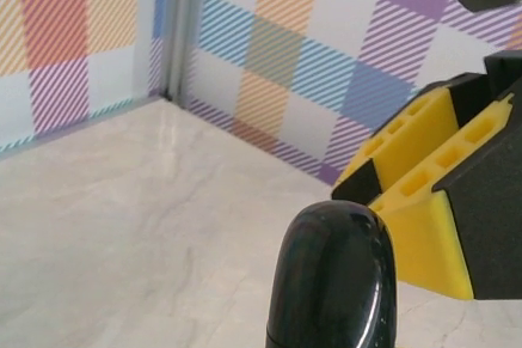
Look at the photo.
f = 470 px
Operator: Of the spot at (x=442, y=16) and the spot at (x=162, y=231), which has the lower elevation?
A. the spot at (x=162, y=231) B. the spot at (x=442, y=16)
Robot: A.
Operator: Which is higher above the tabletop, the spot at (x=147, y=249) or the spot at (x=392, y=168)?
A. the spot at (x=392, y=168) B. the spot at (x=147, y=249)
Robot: A.
